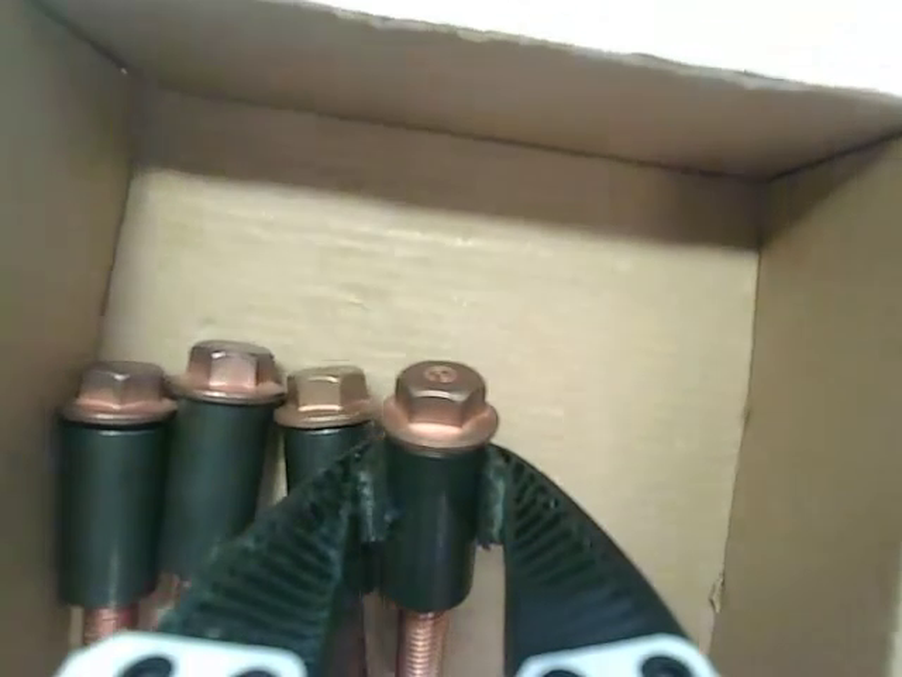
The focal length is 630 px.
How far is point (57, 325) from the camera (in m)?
0.11
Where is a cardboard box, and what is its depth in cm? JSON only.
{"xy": [622, 233], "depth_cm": 14.8}
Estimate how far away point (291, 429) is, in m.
0.12
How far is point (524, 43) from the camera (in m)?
0.10
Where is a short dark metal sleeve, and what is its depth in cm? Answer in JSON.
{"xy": [110, 468], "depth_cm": 12.0}
